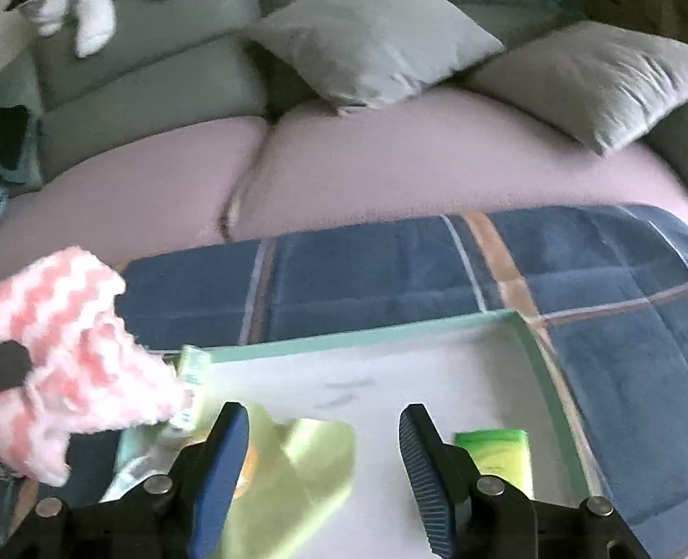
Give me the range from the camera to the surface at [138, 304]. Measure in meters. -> 0.359 meters
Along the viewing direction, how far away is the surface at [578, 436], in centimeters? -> 20.4 centimeters
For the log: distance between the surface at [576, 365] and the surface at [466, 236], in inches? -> 6.9 inches
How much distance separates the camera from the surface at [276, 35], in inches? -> 27.4 inches
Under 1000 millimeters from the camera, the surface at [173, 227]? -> Yes
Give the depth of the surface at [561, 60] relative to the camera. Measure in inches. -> 19.3 inches
